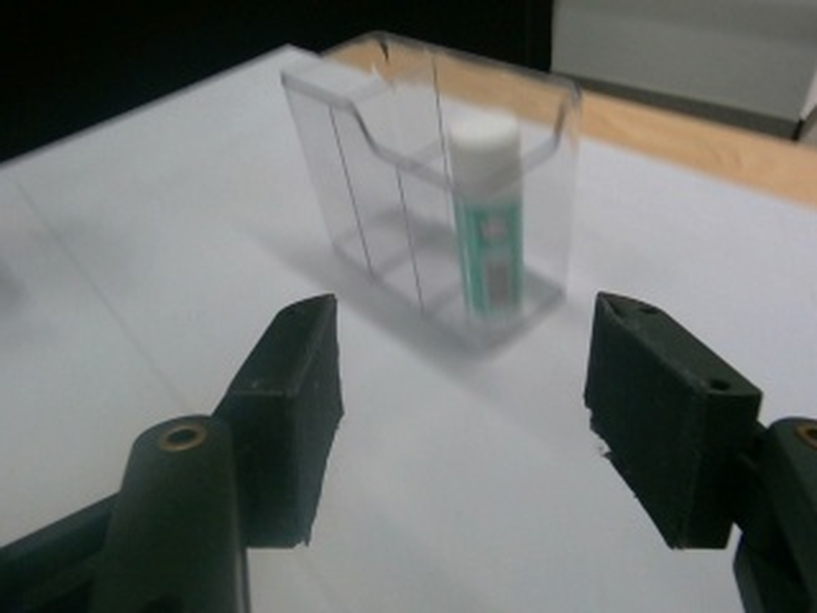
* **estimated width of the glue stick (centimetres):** 2.6
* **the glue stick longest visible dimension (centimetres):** 8.9
